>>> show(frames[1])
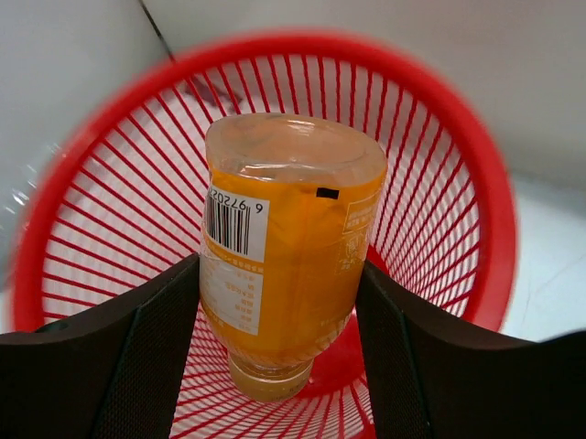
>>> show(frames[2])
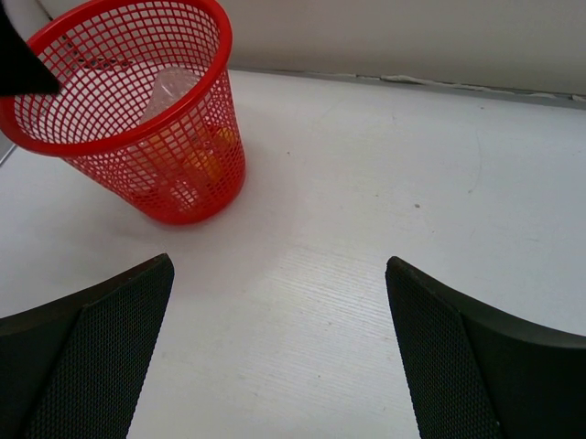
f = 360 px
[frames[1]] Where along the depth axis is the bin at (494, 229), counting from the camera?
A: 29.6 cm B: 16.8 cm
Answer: B
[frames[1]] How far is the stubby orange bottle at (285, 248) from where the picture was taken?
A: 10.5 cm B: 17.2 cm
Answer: A
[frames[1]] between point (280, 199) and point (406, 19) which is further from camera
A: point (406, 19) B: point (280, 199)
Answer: A
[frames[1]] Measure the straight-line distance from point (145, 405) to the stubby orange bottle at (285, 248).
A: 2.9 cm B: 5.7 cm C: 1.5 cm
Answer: B
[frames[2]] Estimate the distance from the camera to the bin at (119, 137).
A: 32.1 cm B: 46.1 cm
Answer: A
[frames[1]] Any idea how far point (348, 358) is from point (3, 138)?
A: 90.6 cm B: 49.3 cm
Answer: B
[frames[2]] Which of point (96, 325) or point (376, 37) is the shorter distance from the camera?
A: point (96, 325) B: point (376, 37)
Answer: A
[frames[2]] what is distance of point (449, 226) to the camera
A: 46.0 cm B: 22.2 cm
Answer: A
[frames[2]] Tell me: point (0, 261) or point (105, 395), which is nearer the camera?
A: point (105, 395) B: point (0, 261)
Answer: A
